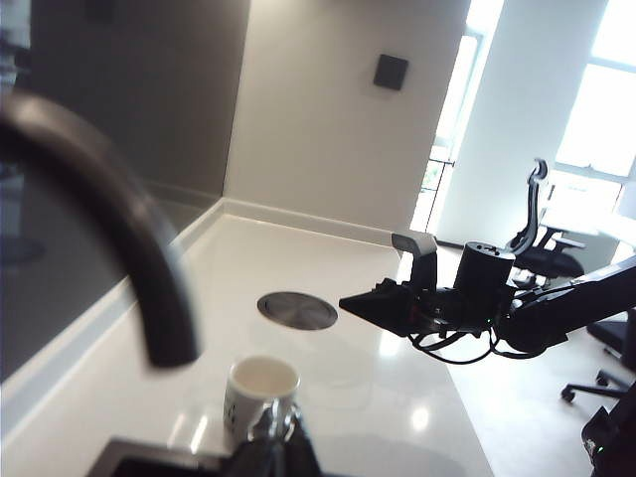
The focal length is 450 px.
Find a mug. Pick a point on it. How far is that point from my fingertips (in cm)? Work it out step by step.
Where the fingertips would meet: pixel (282, 420), depth: about 9.5 cm
Mug: pixel (261, 388), depth: about 55.2 cm
Ahead = object depth - fingertip depth = 55.2 - 9.5 = 45.7 cm
Right of the fingertips: about -7.0 cm
Down from the fingertips: about 14.4 cm
Distance = sqrt(ahead^2 + right^2 + down^2) = sqrt(45.7^2 + (-7.0)^2 + 14.4^2) = 48.4 cm
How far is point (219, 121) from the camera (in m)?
1.16
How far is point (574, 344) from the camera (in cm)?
270.5
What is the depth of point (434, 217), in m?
3.86
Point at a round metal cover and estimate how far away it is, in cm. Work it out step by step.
Pixel: (290, 308)
Edge pixels: (259, 301), (335, 320)
Size in the image = sqrt((335 - 259)^2 + (320 - 301)^2) = 78 px
True size: about 15.8 cm
Distance from the camera = focal length * true size / size in the image = 450 * 15.8 / 78 = 91.2 cm
